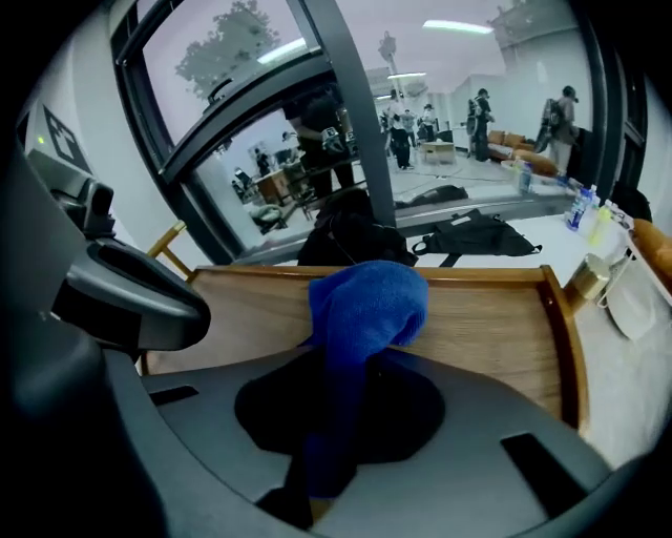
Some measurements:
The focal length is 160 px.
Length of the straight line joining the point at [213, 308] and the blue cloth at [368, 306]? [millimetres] 261
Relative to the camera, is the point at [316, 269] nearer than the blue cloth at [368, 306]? no
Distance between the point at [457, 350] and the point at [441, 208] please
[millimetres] 720
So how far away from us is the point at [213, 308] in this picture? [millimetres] 213
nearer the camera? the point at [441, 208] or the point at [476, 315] point at [476, 315]
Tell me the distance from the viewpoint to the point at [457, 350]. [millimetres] 83
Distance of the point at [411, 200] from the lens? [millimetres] 743
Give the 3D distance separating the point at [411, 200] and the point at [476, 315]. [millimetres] 799
